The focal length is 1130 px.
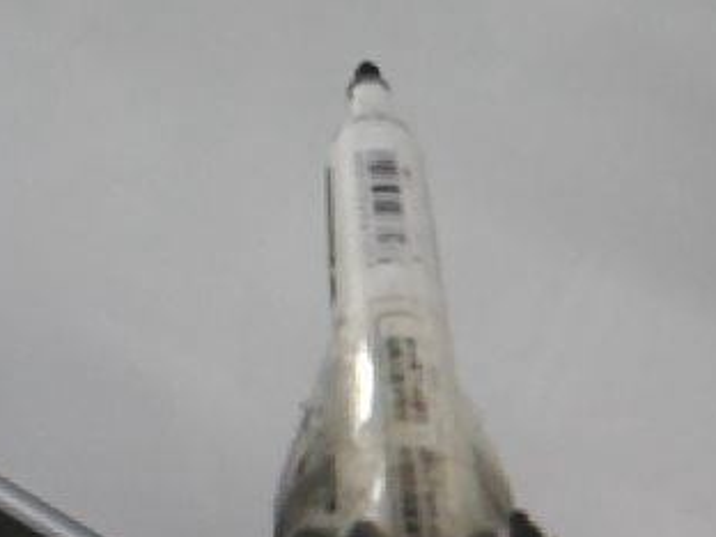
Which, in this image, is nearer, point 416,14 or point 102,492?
point 416,14

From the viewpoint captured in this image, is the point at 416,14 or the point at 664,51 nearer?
the point at 664,51

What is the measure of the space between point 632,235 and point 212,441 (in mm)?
204

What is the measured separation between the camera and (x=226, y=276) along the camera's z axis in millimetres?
440

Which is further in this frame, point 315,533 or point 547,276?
point 547,276

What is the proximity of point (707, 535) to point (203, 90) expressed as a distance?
9.31 inches

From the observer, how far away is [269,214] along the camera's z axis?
0.421m

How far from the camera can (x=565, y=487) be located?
383 mm

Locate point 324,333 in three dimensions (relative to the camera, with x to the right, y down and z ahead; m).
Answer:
(-0.012, 0.024, 0.422)

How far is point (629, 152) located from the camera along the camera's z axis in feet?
1.128

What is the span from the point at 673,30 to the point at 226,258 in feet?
0.624

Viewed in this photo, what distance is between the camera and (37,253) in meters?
0.490

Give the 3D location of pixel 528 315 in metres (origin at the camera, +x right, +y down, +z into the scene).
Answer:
(0.057, 0.016, 0.375)

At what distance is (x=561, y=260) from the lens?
0.364m

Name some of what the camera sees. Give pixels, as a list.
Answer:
- marker (384,304)

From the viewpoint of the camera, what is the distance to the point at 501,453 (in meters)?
0.393

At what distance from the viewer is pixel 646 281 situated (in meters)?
0.350
